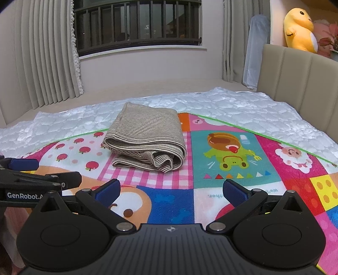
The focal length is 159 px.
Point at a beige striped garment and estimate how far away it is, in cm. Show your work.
Pixel: (145, 139)
Edge pixels: (107, 133), (184, 141)
Apparent span = √((184 − 107)² + (141 − 133)²) = 77 px
Physical span ≈ 15.9 cm
Depth = focal length × physical span ÷ apparent span = 159 × 15.9 ÷ 77 = 32.8 cm
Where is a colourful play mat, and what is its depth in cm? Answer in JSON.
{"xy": [230, 152], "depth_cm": 35.7}
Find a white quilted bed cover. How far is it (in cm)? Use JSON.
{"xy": [254, 106], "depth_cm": 62.1}
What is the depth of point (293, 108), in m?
0.594
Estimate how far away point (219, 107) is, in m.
0.604
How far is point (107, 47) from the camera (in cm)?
126.1
